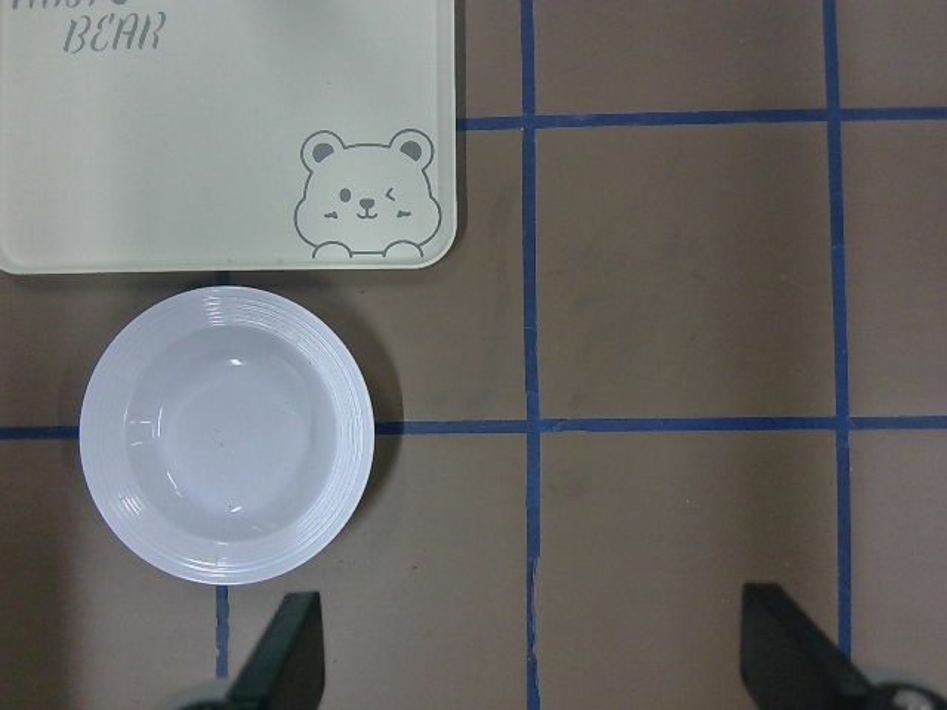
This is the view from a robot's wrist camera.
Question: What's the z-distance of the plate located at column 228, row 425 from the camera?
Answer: Around 0.536 meters.

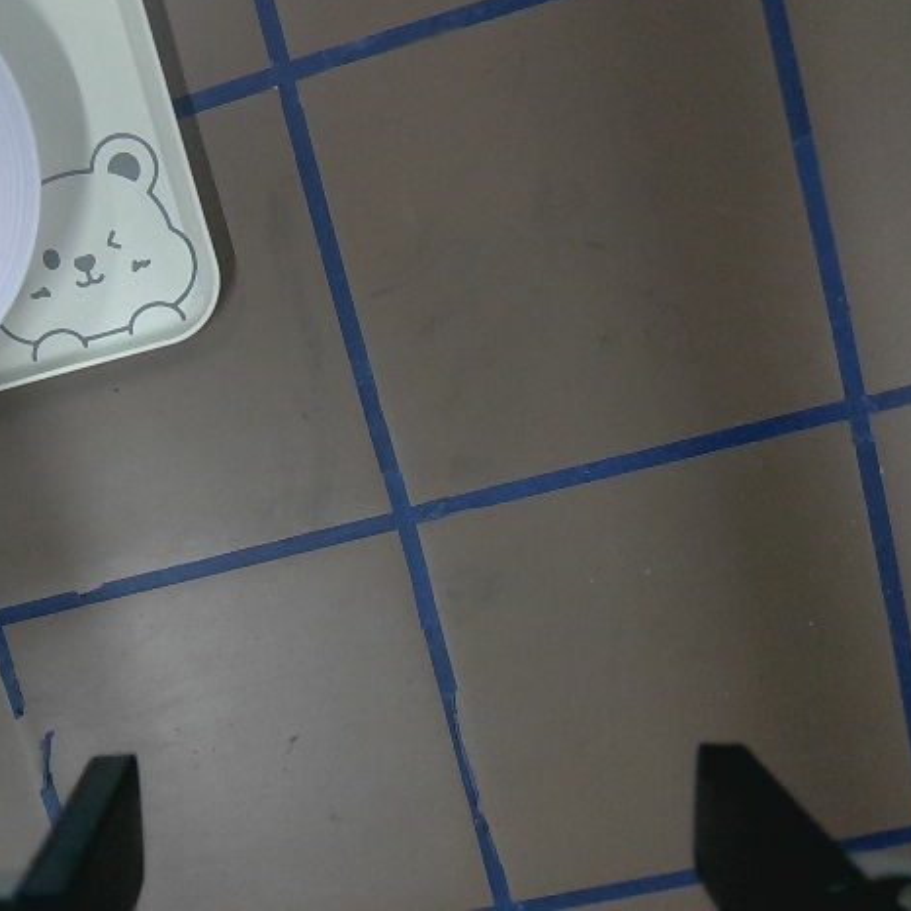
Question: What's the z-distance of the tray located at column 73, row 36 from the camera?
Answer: Around 0.461 meters.

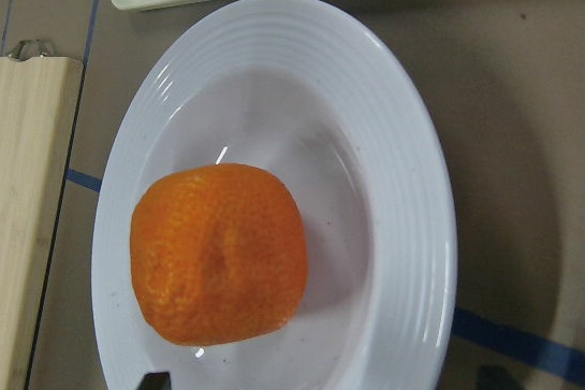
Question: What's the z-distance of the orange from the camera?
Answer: Around 0.171 meters.

